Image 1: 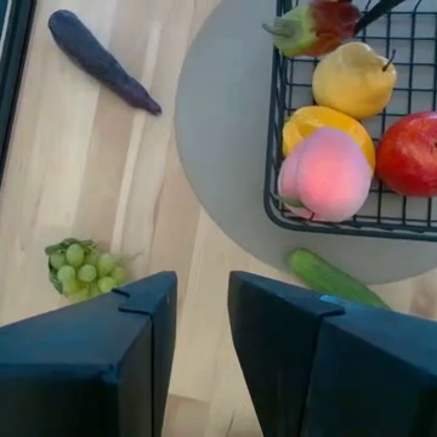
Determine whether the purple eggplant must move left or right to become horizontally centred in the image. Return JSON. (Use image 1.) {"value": "right"}
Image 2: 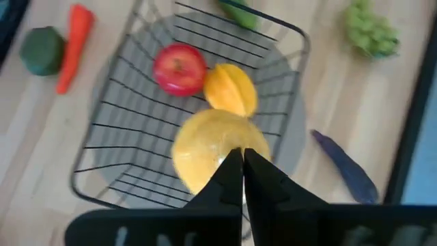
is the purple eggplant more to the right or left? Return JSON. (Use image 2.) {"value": "right"}
